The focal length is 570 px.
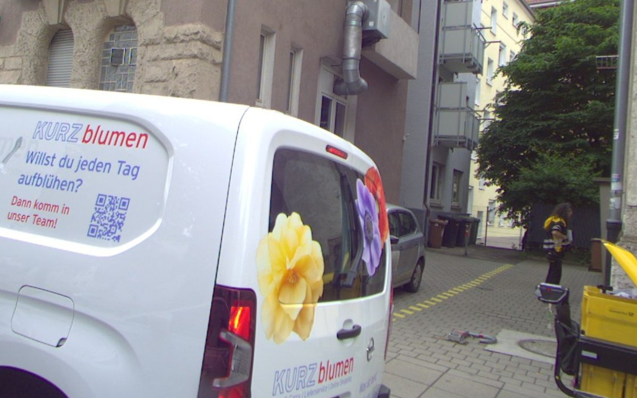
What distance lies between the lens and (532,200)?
24178 millimetres

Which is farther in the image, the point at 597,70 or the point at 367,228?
the point at 597,70

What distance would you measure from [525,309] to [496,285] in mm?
2470

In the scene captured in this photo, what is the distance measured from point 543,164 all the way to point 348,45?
418 inches

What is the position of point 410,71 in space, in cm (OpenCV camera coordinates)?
(229, -312, 1451)

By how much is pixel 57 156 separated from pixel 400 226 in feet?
5.62

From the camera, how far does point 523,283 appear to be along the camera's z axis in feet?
41.1

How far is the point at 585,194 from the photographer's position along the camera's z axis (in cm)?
1869

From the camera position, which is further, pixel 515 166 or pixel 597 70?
pixel 515 166

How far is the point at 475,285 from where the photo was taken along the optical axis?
11578 mm

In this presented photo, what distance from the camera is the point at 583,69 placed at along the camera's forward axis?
76.8 feet

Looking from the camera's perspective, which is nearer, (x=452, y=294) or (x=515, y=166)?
(x=452, y=294)

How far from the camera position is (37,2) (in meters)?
9.29

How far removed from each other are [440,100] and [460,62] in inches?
67.9

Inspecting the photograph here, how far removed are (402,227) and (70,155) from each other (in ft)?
5.40

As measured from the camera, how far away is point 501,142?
2469 centimetres

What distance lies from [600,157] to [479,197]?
1316cm

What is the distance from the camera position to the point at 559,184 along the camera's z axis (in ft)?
62.7

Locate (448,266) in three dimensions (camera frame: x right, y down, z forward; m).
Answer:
(2.98, 1.49, 13.74)

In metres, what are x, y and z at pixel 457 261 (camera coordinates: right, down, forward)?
(3.47, 1.50, 14.91)

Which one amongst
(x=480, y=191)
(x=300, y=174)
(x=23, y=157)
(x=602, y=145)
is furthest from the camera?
(x=480, y=191)

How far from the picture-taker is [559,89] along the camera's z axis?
2394 cm

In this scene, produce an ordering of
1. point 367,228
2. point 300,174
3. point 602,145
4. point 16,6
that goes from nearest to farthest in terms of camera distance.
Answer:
point 300,174 → point 367,228 → point 16,6 → point 602,145
